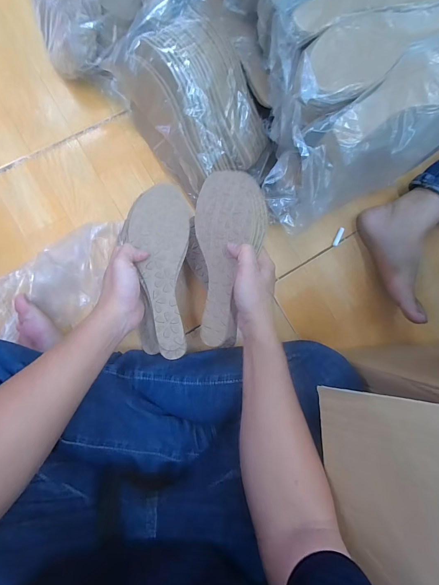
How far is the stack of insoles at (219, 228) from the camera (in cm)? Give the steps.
Edge pixels: (230, 170), (230, 344)
Real size ≈ 23.2 cm
Size in pixels = 344 - 170 = 174 px
Focal length ≈ 310 px
Distance = focal length · real size / size in pixels = 310 · 23.2 / 174 = 41.3 cm
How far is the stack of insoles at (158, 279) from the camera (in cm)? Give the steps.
Edge pixels: (158, 184), (151, 354)
Real size ≈ 23.0 cm
Size in pixels = √((158 - 151)² + (354 - 184)²) = 170 px
Distance = focal length · real size / size in pixels = 310 · 23.0 / 170 = 41.9 cm
